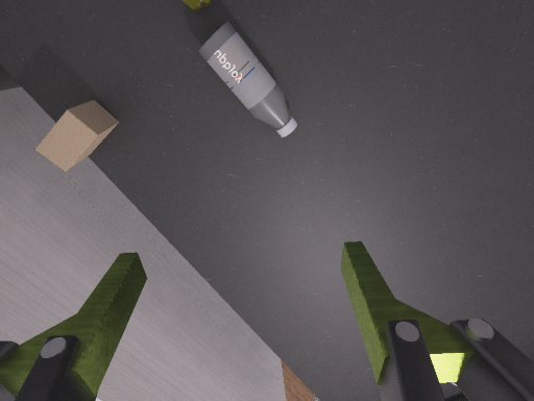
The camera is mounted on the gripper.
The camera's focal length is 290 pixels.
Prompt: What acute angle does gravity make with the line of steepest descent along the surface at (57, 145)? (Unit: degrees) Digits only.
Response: 90

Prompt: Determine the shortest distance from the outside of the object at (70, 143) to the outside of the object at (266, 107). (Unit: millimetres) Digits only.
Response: 158

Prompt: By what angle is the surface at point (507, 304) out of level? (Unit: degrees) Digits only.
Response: 0

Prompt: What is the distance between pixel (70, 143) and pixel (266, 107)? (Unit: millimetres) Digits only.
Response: 253

